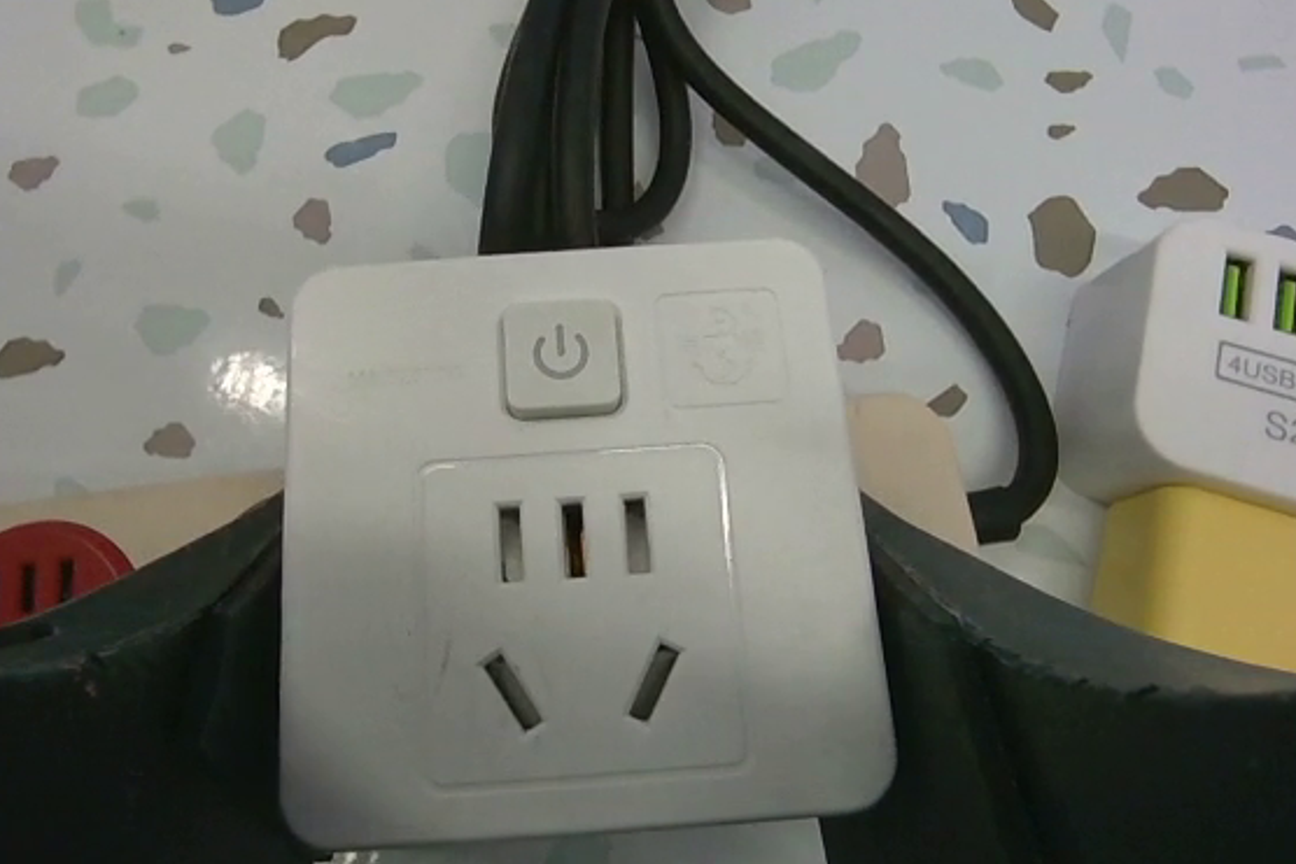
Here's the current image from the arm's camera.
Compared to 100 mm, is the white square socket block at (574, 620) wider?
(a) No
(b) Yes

a

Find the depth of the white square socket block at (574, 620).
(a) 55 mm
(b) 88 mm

b

